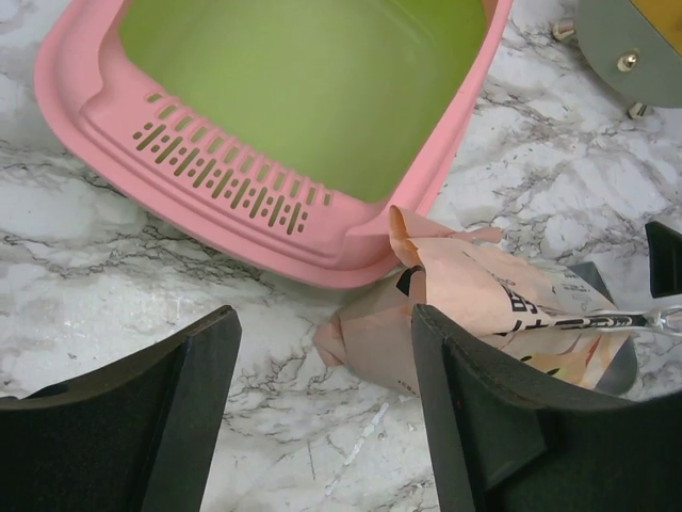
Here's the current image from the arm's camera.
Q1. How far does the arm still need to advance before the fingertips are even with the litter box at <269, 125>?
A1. About 260 mm.

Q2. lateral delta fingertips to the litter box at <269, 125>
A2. Left 60 mm.

